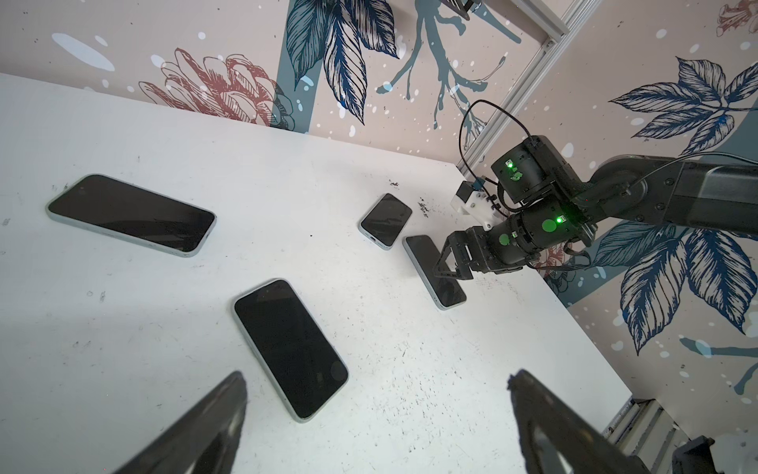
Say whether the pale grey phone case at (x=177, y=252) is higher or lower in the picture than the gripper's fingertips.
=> higher
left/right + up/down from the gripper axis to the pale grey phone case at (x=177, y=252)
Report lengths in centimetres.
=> 24.0 centimetres to the left, 7.8 centimetres down
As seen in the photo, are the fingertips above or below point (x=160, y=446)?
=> above
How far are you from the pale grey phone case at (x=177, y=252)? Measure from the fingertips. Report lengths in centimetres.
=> ~33.0 centimetres
